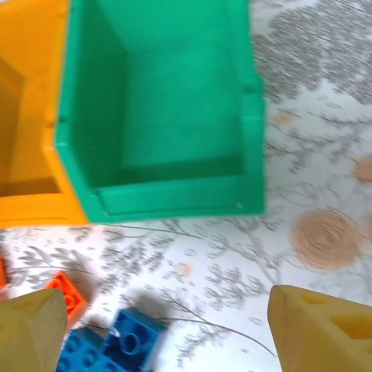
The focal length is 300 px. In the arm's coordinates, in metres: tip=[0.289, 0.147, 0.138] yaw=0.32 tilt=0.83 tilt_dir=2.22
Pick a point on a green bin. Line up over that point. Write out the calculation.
Green bin: at (161, 100)
Where the gripper would land: (226, 293)
Gap right in the picture ≈ -0.042 m
Gap up in the picture ≈ 0.155 m
Picture right, in the arm's axes = (cos(yaw), sin(yaw)) = (cos(0.32), sin(0.32)) = (0.949, 0.315)
Picture up, in the arm's axes = (-sin(yaw), cos(yaw)) = (-0.315, 0.949)
Move = gap right * picture right + gap up * picture up = -0.042 * (0.949, 0.315) + 0.155 * (-0.315, 0.949) = (-0.089, 0.134) m
New position = tip + move = (0.289, 0.147) + (-0.089, 0.134) = (0.200, 0.281) m
Distance to move = sqrt((-0.089)^2 + 0.134^2) = 0.161 m
Lined up already (within 0.02 m)? 0.161 >= 0.02, so no
